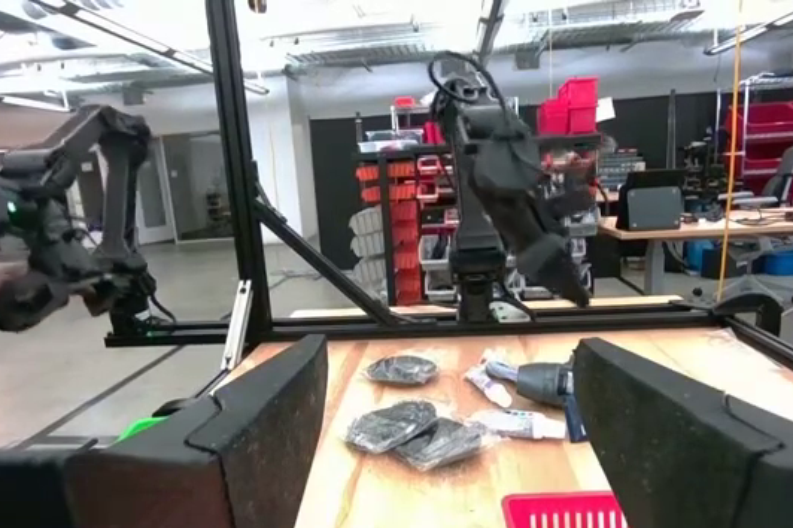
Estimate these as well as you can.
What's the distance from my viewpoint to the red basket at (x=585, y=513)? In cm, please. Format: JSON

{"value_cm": 29.0}

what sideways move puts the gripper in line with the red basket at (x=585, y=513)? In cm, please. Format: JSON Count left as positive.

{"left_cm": -10.2}

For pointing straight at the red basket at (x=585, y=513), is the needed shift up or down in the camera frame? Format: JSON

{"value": "down"}

